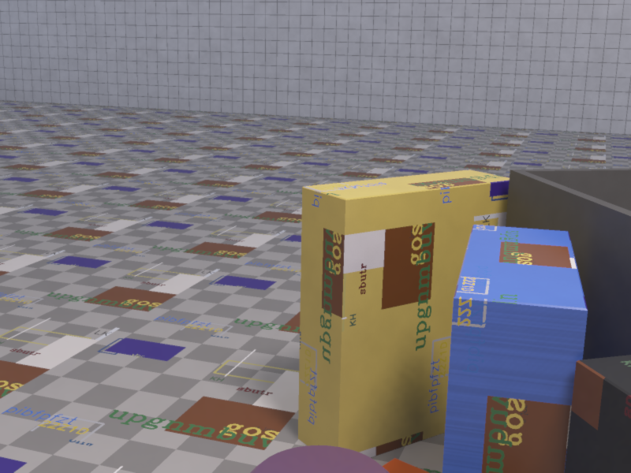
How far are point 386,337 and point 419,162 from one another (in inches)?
62.24

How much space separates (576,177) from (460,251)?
0.356 feet

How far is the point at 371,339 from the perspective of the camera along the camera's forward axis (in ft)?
1.99

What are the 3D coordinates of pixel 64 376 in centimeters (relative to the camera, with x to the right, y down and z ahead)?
(-23.9, 13.3, 77.1)

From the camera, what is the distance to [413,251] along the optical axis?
0.61 metres

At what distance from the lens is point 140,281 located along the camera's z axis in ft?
3.51

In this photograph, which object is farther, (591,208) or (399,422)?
(399,422)

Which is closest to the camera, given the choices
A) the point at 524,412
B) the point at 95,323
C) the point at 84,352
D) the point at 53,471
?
the point at 524,412

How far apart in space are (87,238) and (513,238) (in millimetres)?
920

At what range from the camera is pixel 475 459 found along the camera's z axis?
0.41 metres

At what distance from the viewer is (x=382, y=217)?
58.8 cm

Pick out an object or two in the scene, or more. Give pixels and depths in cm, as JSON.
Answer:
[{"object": "box", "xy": [383, 303], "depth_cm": 60.7}]

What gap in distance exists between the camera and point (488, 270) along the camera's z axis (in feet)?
1.42

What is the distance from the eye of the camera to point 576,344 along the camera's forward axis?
37.9 centimetres

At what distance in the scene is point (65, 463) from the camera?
2.024 feet

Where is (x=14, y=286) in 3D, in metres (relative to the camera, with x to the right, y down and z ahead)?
(-0.384, 0.064, 1.038)

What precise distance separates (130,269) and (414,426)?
1.932 feet
